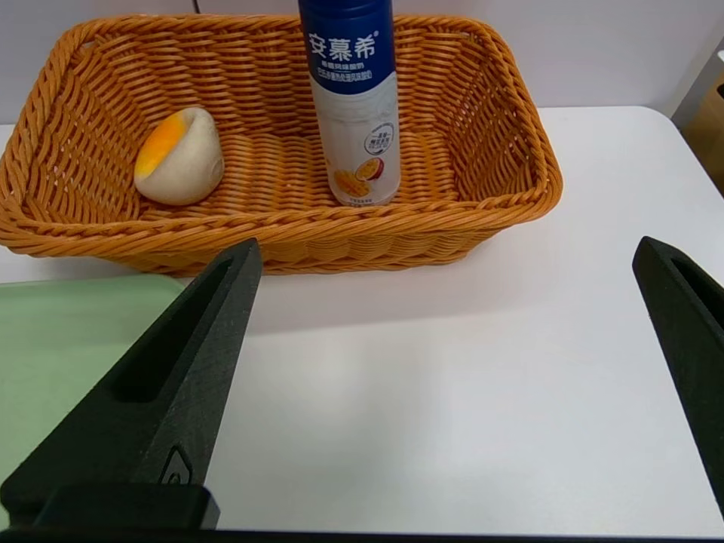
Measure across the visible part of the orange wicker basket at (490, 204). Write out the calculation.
Actual size ≈ 30.1 cm
Opposite edges: (6, 145), (550, 145)
Size in pixels = 550 - 6 = 544 px
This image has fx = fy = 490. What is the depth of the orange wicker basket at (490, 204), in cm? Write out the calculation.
Distance from the camera = focal length · actual size / size in pixels = 490 · 30.1 / 544 = 27.1 cm
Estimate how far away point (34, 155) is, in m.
0.26
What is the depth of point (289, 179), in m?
0.38
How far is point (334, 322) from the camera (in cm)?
32.4
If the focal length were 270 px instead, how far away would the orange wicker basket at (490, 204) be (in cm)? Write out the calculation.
Distance from the camera = focal length · actual size / size in pixels = 270 · 30.1 / 544 = 14.9 cm
